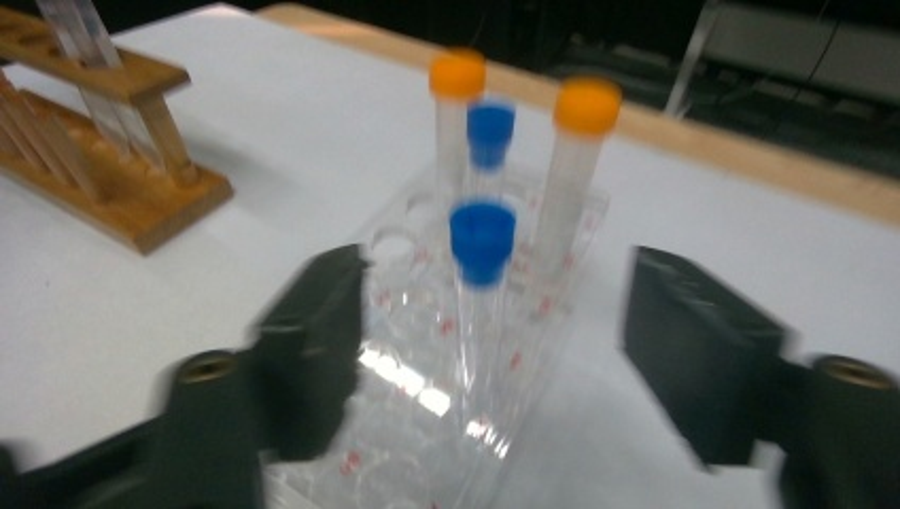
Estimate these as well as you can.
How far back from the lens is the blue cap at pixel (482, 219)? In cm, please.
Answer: Measured from the camera, the blue cap at pixel (482, 219) is 11.2 centimeters away.
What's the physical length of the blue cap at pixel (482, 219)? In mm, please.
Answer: The maximum extent of the blue cap at pixel (482, 219) is roughly 21 millimeters.
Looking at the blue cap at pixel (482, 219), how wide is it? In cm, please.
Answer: The blue cap at pixel (482, 219) measures 1.5 centimeters across.
